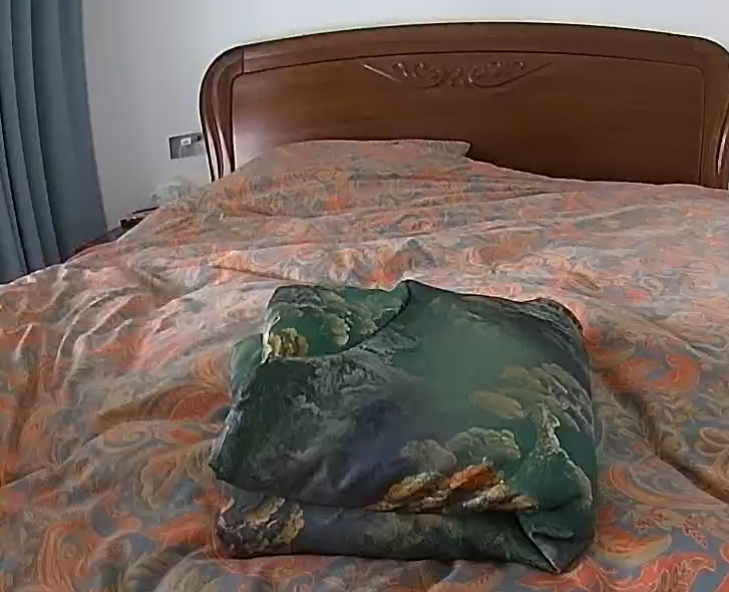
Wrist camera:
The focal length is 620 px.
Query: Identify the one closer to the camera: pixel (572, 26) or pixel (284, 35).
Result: pixel (572, 26)
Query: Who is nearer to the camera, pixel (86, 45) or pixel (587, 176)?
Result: pixel (587, 176)
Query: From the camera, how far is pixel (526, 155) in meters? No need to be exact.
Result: 2.0
